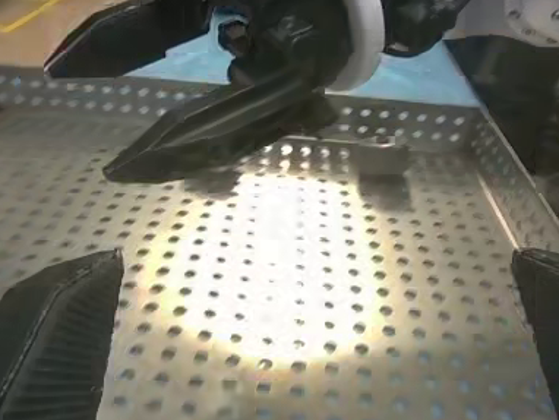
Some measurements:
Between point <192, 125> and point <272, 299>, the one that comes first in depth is point <192, 125>.
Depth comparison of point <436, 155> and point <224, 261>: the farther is point <436, 155>.
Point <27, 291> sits 7.9 cm from the camera.
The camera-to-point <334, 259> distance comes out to 32.1 cm.
